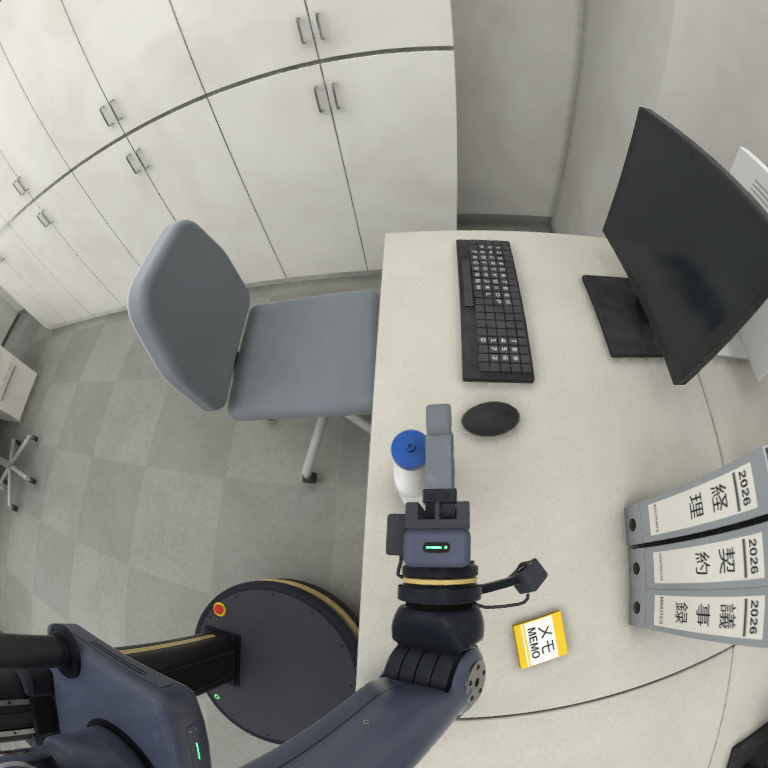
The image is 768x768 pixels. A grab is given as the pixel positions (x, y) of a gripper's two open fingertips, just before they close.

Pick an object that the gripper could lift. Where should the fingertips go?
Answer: [[510, 647], [566, 629]]

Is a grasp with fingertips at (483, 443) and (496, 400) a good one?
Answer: Yes

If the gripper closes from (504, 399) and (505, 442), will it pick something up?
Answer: Yes

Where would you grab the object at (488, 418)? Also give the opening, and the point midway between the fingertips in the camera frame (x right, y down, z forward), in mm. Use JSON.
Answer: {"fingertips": [[482, 398], [491, 444]], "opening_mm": 81, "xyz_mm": [168, 60, 546]}

